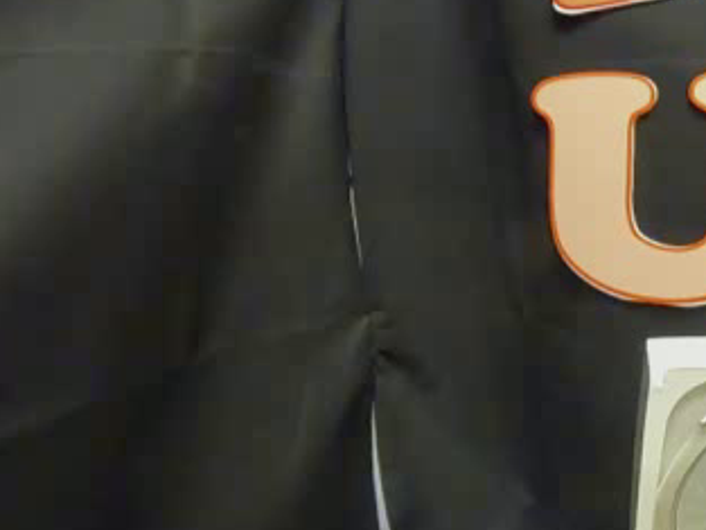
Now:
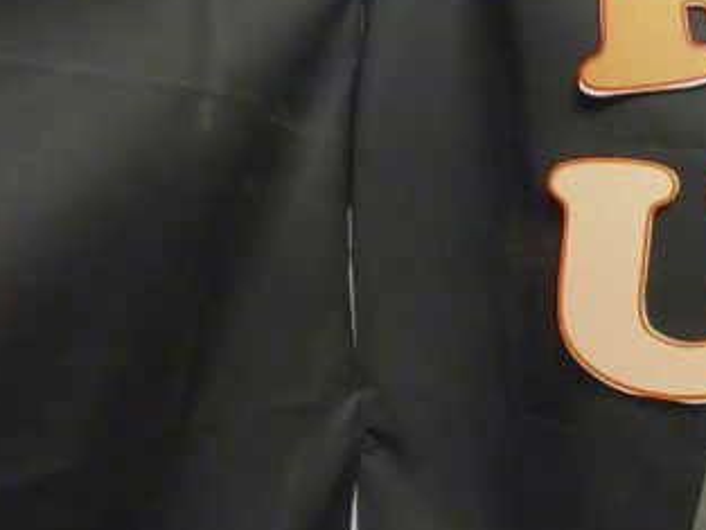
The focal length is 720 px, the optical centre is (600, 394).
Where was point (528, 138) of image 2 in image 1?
[511, 60]
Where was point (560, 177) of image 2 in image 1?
[542, 94]
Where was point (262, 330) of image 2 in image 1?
[267, 266]
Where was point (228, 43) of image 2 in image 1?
[205, 3]
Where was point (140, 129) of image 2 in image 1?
[126, 93]
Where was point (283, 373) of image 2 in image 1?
[291, 304]
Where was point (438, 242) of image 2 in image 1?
[434, 168]
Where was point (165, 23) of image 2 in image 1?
out of view
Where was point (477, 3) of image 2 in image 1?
out of view
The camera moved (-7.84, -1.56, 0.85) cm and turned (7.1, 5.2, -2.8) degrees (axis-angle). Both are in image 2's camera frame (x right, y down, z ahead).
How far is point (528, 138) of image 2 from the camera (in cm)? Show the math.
In image 1: (511, 60)
Lens distortion: too large to triangulate
Depth ≈ 83.7 cm
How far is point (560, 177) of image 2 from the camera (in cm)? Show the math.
In image 1: (542, 94)
Lens distortion: too large to triangulate
Depth ≈ 82.5 cm
